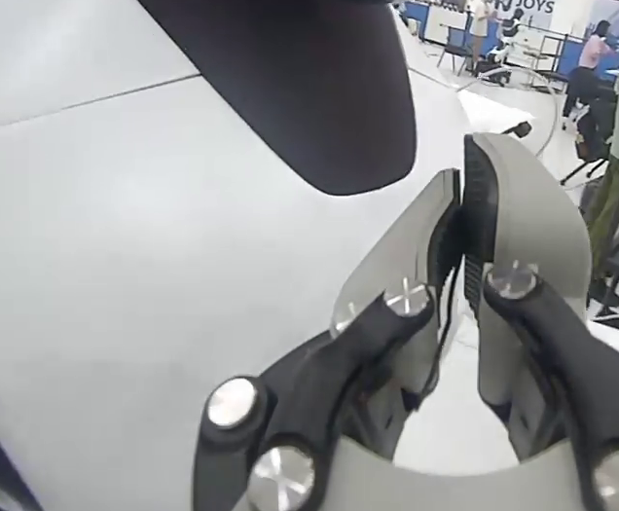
point x=200, y=203 distance from viewpoint (m): 0.185
estimated depth of point x=415, y=256 (m): 0.099
deeper object, point x=267, y=236 vs point x=514, y=385: point x=267, y=236
point x=486, y=192 depth value (m): 0.104
direct distance point x=252, y=84–point x=267, y=236 (m): 0.062
viewer distance to point x=252, y=84 (m): 0.191
point x=133, y=77 range from camera (m): 0.179
